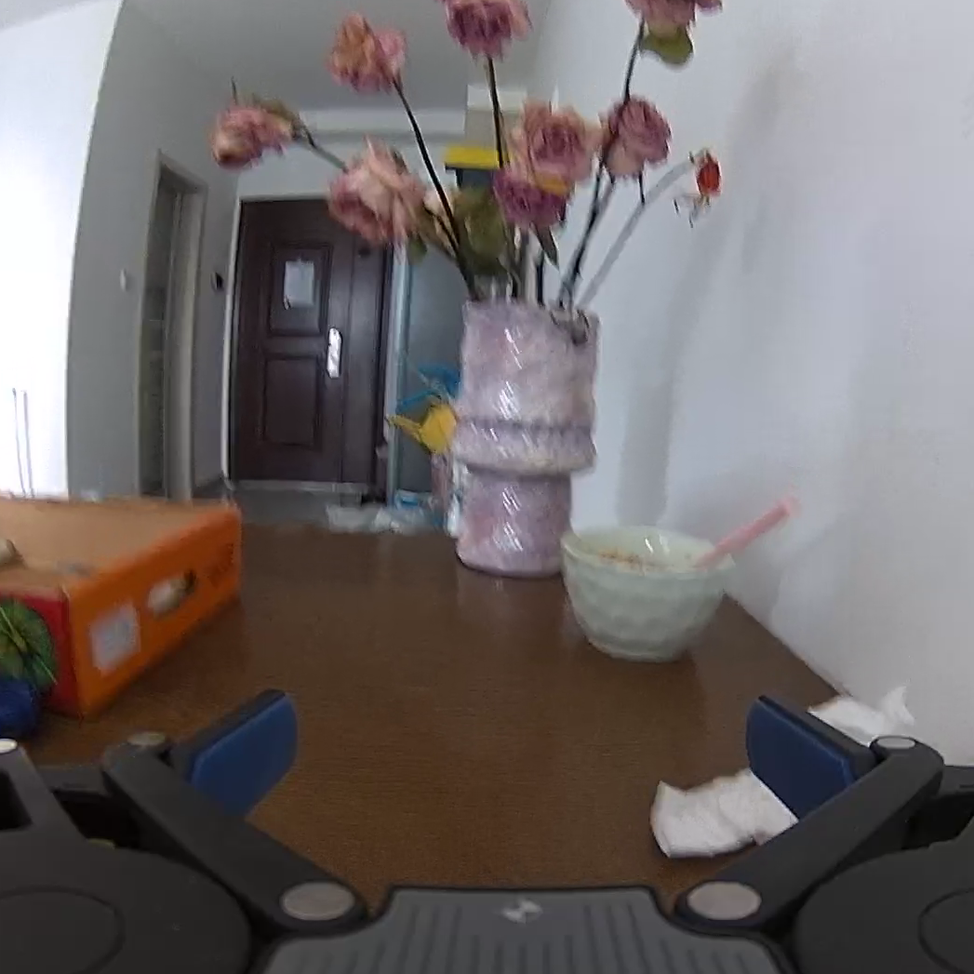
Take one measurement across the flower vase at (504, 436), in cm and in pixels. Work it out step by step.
Real size ≈ 12.4 cm
Edge pixels: (455, 432), (593, 446)
Size in pixels = sqrt((593 - 455)^2 + (446 - 432)^2) = 139 px
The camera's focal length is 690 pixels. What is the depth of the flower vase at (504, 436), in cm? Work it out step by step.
Depth = focal length * real size / size in pixels = 690 * 12.4 / 139 = 61.6 cm
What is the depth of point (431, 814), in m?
0.272
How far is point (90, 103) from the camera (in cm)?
214.2
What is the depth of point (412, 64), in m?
3.193
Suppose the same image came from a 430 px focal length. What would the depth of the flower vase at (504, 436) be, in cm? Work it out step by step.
Depth = focal length * real size / size in pixels = 430 * 12.4 / 139 = 38.4 cm
